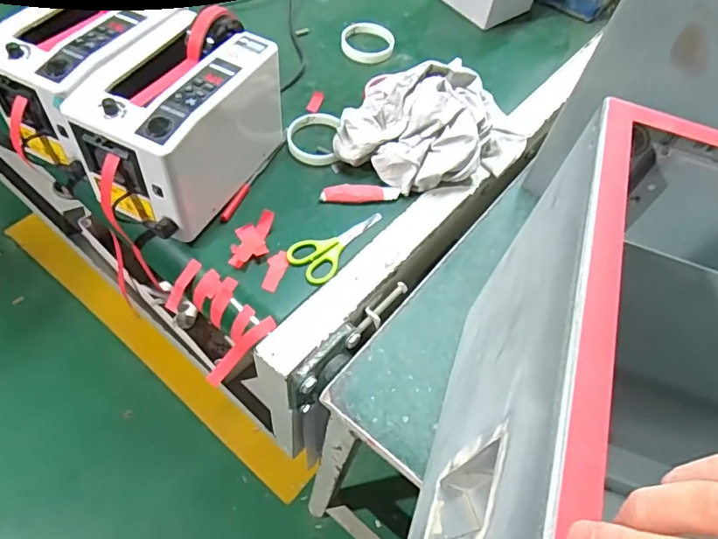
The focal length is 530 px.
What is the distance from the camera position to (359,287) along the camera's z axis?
597mm

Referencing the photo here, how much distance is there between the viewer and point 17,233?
147.2cm

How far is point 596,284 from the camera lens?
0.851 ft

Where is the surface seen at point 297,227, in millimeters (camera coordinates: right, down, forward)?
(-75, -51, 643)

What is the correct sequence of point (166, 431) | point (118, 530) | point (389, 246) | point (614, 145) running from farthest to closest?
1. point (166, 431)
2. point (118, 530)
3. point (389, 246)
4. point (614, 145)

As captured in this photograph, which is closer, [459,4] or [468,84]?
[468,84]

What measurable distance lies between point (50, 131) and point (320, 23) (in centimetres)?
46.6

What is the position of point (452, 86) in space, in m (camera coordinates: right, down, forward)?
(0.126, -0.247, 0.710)

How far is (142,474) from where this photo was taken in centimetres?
115.3

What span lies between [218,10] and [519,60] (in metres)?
0.49

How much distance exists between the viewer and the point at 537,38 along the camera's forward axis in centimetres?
89.9

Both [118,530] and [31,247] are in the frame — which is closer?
[118,530]

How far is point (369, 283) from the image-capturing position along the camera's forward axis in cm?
60.1

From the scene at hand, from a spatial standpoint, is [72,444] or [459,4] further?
[72,444]

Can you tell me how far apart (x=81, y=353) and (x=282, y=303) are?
967 mm

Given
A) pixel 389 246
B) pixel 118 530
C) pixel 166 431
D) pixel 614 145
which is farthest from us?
pixel 166 431

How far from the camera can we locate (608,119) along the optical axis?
0.33 meters

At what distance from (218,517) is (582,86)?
108.2 centimetres

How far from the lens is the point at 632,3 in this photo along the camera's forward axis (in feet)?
1.64

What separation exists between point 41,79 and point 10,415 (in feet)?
3.23

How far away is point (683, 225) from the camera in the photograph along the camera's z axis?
594 mm

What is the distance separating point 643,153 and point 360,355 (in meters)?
0.33

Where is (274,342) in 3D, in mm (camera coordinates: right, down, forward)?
(-89, 77, 551)
